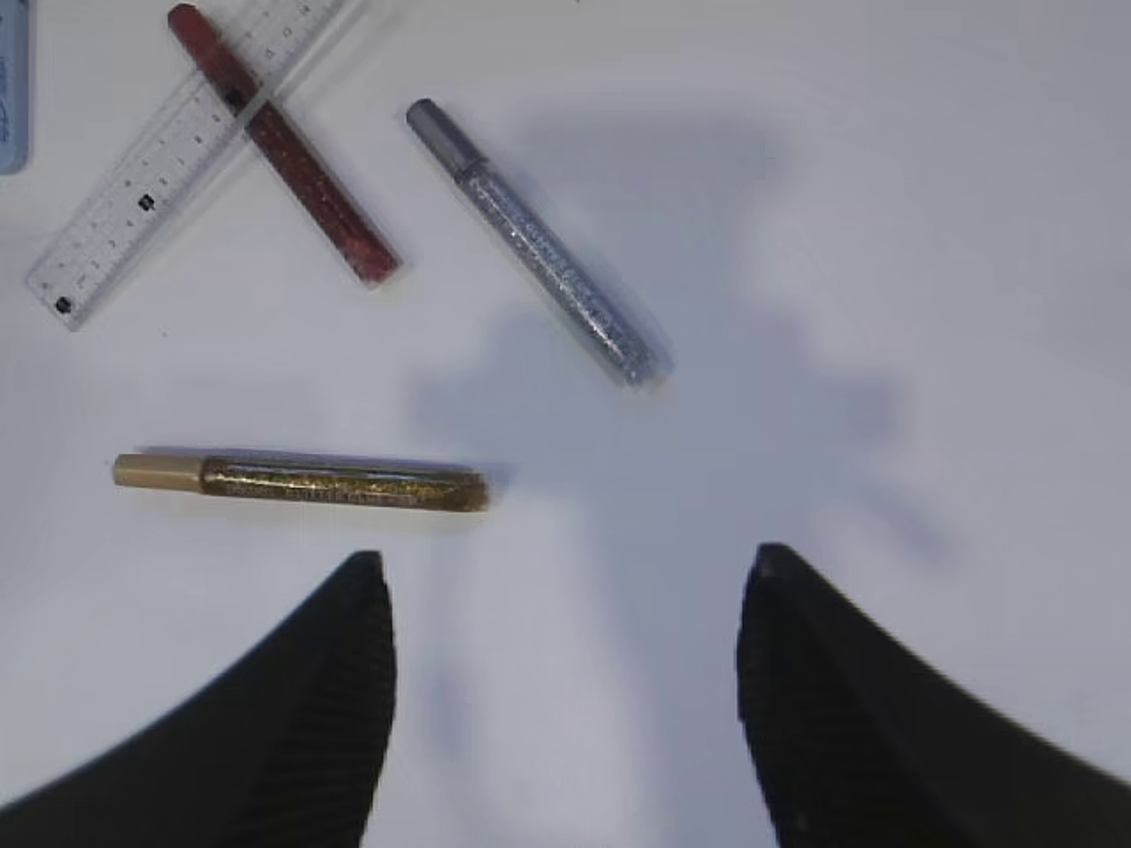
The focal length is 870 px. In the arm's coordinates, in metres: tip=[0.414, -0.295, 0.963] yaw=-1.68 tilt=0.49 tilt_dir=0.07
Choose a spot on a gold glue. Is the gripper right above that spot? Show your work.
Gold glue: pixel (301, 479)
Where the gripper would land: (603, 493)
Gap right in the picture ≈ -0.102 m
Gap up in the picture ≈ 0.006 m
Picture right, in the arm's axes = (cos(yaw), sin(yaw)) = (cos(-1.68), sin(-1.68)) = (-0.109, -0.994)
Picture up, in the arm's axes = (-sin(yaw), cos(yaw)) = (0.994, -0.109)
Move = gap right · picture right + gap up · picture up = -0.102 · (-0.109, -0.994) + 0.006 · (0.994, -0.109) = (0.017, 0.101) m
Target = tip + move = (0.414, -0.295) + (0.017, 0.101) = (0.431, -0.194) m
Distance to move = √(0.017² + 0.101²) = 0.102 m
Lined up (within 0.02 m)? 0.102 ≥ 0.02, so no
